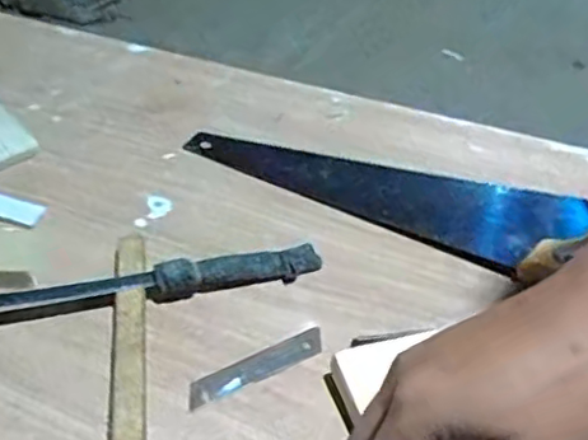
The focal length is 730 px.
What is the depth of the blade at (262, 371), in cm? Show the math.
Edge pixels: (189, 399), (321, 338)
Actual span ≈ 8.6 cm
Span in the image = √((321 - 189)² + (399 - 338)²) = 145 px
Depth = focal length × actual span / span in the image = 730 × 8.6 / 145 = 43.3 cm
